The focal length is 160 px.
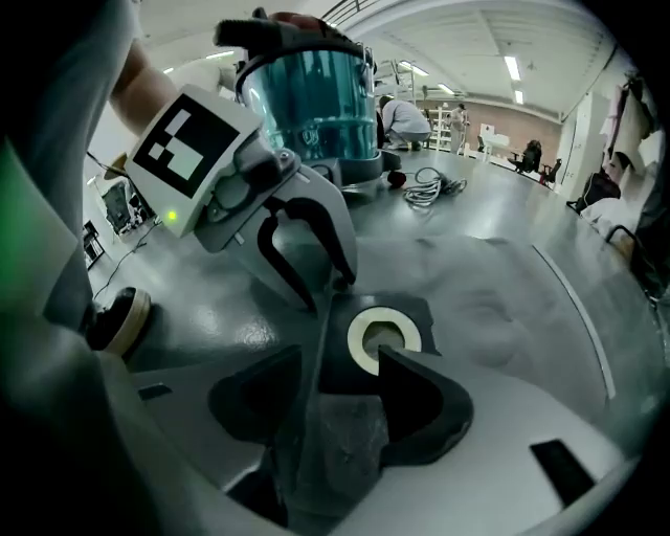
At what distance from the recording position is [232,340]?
0.481 ft

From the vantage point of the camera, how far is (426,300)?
0.501ft

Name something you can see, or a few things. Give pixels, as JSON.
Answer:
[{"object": "white ring", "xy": [384, 338]}, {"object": "dust bag", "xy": [344, 419]}, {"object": "vacuum cleaner", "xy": [313, 98]}, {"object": "coiled cable", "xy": [425, 188]}]

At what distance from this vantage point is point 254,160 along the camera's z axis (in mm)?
82

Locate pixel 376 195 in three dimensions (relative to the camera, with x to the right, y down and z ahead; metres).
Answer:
(0.104, -0.190, 0.380)

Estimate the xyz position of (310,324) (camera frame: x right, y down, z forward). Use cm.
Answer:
(-2.6, 5.5, 15.2)

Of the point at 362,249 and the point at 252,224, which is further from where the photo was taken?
the point at 362,249

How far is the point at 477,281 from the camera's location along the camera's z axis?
0.157 meters

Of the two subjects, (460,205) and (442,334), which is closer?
(442,334)

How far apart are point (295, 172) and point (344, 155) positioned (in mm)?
214

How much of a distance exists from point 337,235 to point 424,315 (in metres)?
0.112

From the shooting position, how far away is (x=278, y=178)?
0.107 metres

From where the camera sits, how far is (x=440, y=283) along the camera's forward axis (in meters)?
0.161

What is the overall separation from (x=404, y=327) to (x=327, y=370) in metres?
0.075

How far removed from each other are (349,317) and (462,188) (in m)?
0.539

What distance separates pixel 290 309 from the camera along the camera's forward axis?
167 millimetres

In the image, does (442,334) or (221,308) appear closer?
(442,334)

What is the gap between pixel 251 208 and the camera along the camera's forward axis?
11.0 cm
